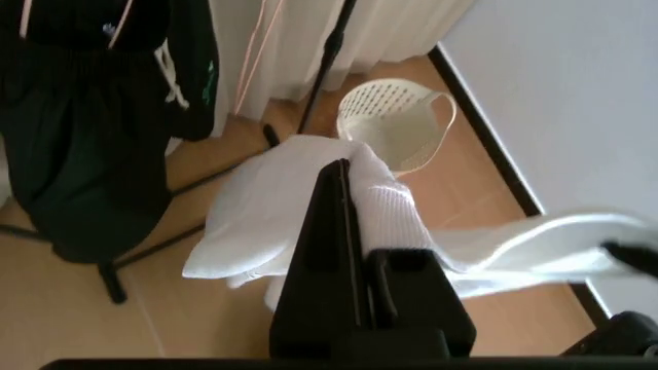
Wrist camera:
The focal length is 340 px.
Which sits in front relative to the camera, the spot at (x=242, y=344) or the spot at (x=130, y=186)? The spot at (x=130, y=186).
Which sits in front relative to the camera, the spot at (x=50, y=344) or the spot at (x=545, y=54)? The spot at (x=50, y=344).
Which sits in front relative to the camera, the spot at (x=32, y=192) or the spot at (x=180, y=316)? The spot at (x=32, y=192).
Taking depth into account, what's the distance between the spot at (x=545, y=54) and the spot at (x=50, y=344)? About 203.2cm.
Work out how far the spot at (x=238, y=343) is from the camera's viewpoint. About 119.8cm.
